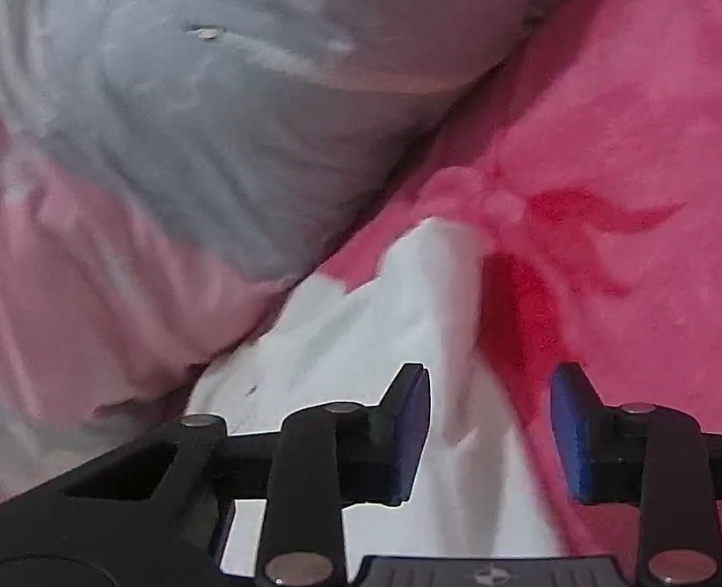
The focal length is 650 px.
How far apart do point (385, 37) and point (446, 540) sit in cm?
23.1

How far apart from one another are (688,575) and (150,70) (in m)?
0.35

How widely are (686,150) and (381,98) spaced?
16.7 centimetres

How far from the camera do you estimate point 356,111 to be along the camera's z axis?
332mm

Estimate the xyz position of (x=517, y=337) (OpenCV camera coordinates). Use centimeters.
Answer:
(6.0, 1.8, 24.5)

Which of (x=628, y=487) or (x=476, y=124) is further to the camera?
(x=476, y=124)

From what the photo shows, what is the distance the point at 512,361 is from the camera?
0.24m

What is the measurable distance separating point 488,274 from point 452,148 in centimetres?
11.2

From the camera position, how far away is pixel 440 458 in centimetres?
20.4

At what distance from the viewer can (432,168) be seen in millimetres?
360

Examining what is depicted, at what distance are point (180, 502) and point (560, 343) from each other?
0.590 ft

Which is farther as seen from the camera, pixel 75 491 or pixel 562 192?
pixel 562 192

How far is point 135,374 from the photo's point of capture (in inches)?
17.67

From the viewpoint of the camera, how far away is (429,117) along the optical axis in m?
0.36

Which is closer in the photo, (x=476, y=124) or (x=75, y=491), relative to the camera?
(x=75, y=491)

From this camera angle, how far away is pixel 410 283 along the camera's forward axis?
244 millimetres

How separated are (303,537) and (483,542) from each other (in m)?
0.14

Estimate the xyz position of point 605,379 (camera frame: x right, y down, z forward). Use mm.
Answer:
(80, 30, 201)

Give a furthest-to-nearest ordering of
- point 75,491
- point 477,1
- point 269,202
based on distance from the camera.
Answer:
point 269,202 > point 477,1 > point 75,491

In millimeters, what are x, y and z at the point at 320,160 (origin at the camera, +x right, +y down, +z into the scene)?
(-23, -72, 352)

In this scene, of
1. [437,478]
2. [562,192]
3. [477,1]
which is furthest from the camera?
[477,1]

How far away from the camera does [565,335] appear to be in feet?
0.74

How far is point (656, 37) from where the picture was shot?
26.1cm
